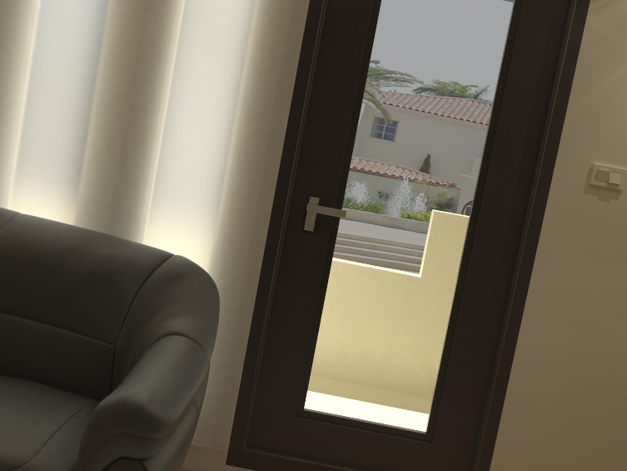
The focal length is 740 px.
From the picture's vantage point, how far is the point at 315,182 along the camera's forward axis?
281cm

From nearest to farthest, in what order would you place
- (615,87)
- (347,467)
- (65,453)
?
(65,453) → (615,87) → (347,467)

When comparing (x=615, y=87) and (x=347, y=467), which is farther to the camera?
(x=347, y=467)

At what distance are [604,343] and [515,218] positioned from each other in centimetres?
58

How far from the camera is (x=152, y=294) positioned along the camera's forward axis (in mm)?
2490

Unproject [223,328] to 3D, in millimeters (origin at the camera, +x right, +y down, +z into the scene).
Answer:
(-344, 353, 2847)

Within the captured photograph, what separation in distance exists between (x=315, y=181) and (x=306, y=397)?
0.85m

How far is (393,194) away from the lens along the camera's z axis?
9.29 ft

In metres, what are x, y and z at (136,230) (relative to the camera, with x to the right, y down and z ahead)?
(-0.67, -0.02, 2.82)

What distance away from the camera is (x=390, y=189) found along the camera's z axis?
111 inches

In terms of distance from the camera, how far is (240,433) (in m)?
2.91

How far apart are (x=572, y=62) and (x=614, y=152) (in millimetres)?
365

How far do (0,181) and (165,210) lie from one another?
0.64 metres

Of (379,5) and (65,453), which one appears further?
(379,5)

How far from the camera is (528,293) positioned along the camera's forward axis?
2.79 meters

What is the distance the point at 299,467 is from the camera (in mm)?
2916

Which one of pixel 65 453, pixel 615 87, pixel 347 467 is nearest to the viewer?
pixel 65 453

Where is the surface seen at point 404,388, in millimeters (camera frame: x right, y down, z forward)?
(357, 597, 2916)

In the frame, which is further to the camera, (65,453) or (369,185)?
(369,185)

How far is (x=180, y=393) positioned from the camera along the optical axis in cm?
200

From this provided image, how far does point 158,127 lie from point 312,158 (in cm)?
59

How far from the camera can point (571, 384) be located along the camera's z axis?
111 inches

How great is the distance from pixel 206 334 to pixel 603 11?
1.83 m
